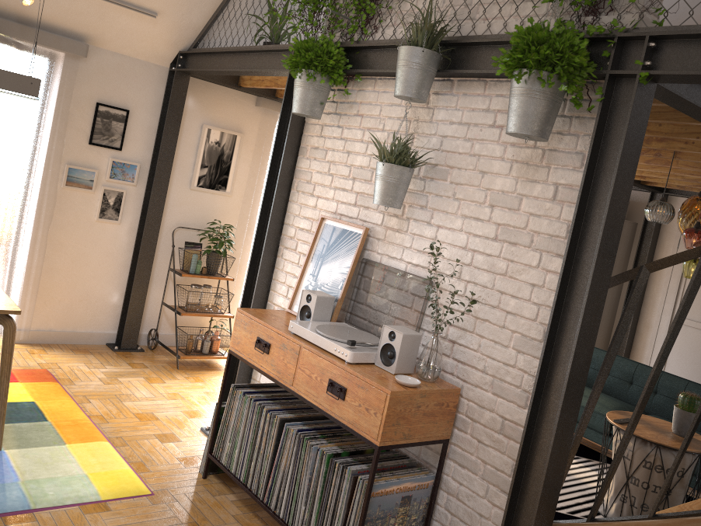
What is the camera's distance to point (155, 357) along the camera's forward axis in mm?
5808

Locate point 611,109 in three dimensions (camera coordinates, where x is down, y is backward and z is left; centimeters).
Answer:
(-59, -259, -100)

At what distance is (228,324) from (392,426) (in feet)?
12.9

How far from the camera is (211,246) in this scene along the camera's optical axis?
20.6ft

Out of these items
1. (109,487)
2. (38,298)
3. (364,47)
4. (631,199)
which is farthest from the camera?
(631,199)

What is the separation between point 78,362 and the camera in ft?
17.3

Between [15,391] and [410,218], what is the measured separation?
2.81 meters

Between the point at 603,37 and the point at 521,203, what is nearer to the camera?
the point at 603,37

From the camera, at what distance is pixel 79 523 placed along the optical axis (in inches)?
125

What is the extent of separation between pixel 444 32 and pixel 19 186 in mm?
3519

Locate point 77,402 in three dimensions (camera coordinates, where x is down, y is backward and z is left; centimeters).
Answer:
(90, -451, 176)

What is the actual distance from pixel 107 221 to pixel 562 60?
4152mm

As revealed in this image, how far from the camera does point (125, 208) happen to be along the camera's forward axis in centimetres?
571

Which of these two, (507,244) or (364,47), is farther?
(364,47)

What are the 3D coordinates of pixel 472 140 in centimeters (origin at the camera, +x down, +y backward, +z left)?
(-57, -317, -57)

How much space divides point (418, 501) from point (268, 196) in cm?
211

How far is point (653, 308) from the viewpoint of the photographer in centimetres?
726

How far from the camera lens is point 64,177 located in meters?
5.33

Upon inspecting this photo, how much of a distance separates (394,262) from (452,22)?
1.20 meters

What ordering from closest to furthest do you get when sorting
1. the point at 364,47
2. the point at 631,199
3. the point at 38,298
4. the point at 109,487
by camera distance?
the point at 109,487 < the point at 364,47 < the point at 38,298 < the point at 631,199

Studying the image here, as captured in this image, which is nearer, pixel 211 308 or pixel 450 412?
pixel 450 412

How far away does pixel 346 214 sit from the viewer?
3.83m

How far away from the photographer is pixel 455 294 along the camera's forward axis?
2957mm
